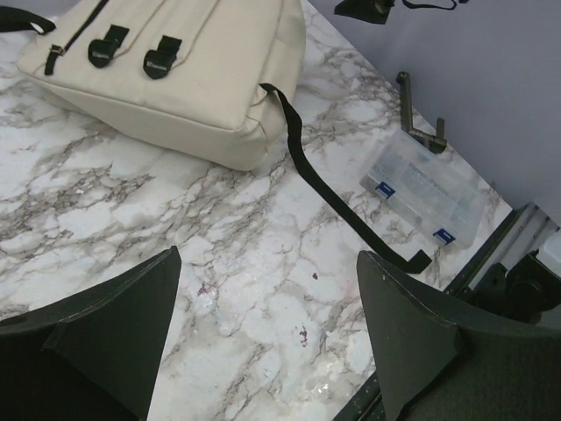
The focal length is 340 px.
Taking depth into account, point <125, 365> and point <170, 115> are 13.7 inches apart.
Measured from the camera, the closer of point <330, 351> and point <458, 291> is point <330, 351>.
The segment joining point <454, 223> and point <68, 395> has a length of 22.6 inches.
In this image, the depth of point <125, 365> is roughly 3.9 inches.
